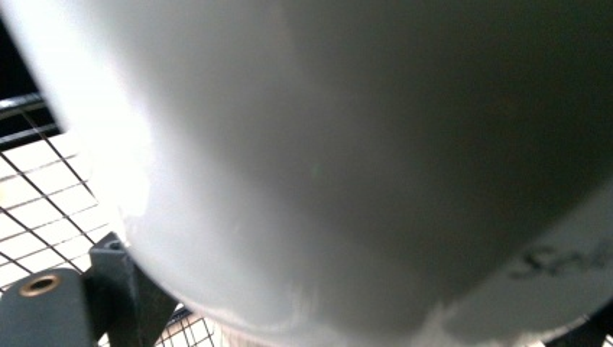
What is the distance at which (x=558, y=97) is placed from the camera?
0.154 ft

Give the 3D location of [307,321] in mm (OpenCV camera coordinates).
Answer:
(0, 31, 65)

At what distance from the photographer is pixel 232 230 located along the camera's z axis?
0.06m

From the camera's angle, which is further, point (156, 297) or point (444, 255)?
point (156, 297)

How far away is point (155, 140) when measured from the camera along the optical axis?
0.05 meters

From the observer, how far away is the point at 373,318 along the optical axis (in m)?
0.06

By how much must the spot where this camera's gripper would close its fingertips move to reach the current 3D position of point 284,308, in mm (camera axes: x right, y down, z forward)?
(-13, 21, -49)

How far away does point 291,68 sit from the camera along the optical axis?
0.05 meters

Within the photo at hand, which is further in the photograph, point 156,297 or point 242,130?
point 156,297

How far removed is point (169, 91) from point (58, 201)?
32.3cm

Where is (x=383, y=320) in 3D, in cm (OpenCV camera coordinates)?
(1.6, 2.9, 6.2)

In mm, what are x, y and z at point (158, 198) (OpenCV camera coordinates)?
(-27, 5, 58)

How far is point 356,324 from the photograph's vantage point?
0.06 metres

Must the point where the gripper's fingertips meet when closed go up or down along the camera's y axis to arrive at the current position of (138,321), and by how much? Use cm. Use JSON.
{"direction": "down", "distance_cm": 2.9}

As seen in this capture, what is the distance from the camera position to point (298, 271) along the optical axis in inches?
2.30

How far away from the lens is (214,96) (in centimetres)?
5.0

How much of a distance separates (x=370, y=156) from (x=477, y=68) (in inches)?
0.80

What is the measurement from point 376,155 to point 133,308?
6.8 cm

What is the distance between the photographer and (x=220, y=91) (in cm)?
5.0

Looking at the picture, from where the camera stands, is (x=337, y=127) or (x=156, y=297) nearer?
(x=337, y=127)

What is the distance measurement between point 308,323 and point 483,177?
44 mm

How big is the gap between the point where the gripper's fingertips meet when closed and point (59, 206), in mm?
297

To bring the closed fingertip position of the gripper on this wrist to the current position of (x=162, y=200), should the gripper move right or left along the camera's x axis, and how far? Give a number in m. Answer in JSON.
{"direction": "left", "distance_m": 0.035}
